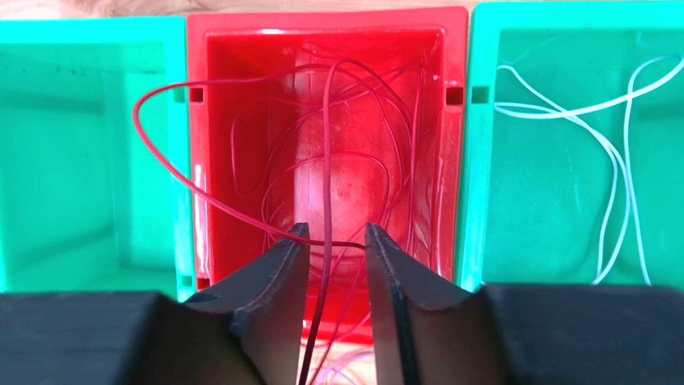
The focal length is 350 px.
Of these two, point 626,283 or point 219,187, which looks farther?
point 626,283

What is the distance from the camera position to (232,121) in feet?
0.572

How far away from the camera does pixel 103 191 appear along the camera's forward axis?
241 millimetres

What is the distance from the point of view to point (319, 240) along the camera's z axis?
219 mm

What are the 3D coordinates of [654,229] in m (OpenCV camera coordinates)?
(0.166, 0.020, 0.178)

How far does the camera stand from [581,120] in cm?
19.8

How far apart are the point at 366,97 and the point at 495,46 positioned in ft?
0.311

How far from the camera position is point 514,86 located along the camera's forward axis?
202mm

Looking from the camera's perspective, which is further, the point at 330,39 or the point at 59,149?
the point at 59,149

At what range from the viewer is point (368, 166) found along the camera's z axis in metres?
0.223

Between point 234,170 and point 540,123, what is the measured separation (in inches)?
7.04

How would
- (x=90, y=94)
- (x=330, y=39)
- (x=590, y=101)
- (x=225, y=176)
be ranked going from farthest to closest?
(x=90, y=94)
(x=590, y=101)
(x=225, y=176)
(x=330, y=39)

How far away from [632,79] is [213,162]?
8.50 inches

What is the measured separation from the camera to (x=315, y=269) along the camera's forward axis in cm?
23.7

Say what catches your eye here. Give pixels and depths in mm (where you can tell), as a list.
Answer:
- thin red cable [327,160]
- red plastic bin [321,18]: 143 mm

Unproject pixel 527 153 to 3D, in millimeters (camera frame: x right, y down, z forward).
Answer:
(116, -23, 208)

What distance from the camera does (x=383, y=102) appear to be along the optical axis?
21.5cm

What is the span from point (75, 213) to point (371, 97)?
20.4 cm
